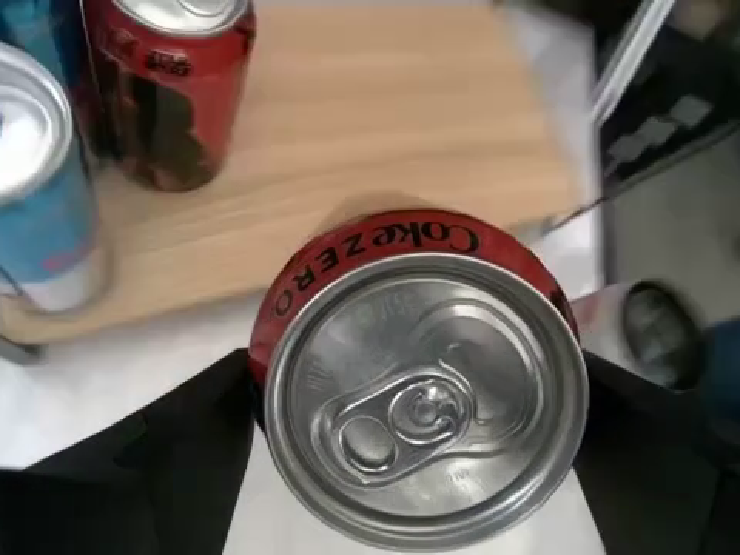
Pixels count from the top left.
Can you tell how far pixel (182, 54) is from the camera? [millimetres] 178 mm.
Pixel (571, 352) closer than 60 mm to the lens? No.
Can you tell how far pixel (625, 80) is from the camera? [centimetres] 50.4 cm.
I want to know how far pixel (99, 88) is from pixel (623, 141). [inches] 25.9 in.
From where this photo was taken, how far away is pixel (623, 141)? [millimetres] 676 mm.
